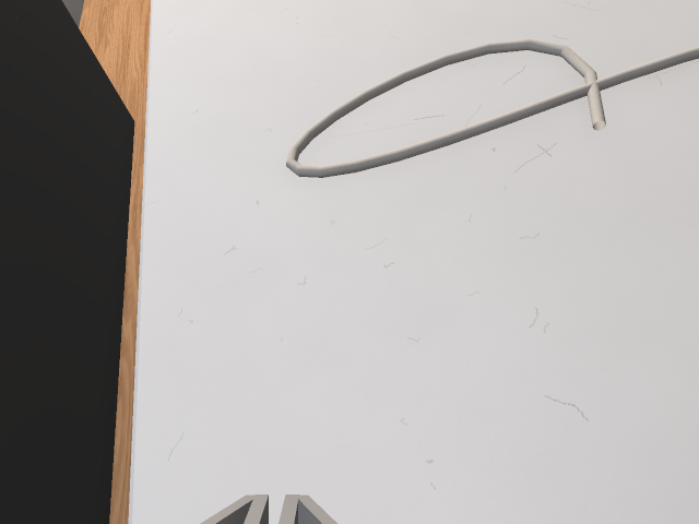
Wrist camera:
After a 5 cm push forward along its pointing axis, is the end effector still shy of pixel (356, 146)?
Yes.
Tell me if pixel (249, 346) is further right than the fingers.
No.
State the lateral offset of pixel (356, 146) with respect to the gripper tips. Report lengths in centimetres. Number only. Count right as positive.
+1.8
Is pixel (276, 462) less than 5 cm from the gripper's fingertips?
Yes.
How far does pixel (249, 346) lie from the point of view of this shot? Report lengths in centimetres. Number only.
14.4
